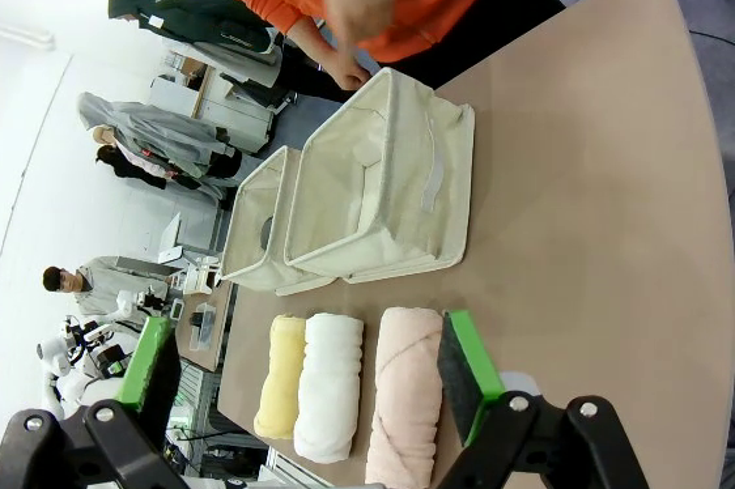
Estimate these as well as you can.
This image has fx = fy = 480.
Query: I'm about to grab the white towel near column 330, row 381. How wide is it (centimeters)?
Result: 8.3 cm
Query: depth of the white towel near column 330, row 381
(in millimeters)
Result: 613 mm
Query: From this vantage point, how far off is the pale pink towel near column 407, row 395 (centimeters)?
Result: 47.2 cm
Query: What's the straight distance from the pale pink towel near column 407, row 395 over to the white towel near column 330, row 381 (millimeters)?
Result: 165 mm
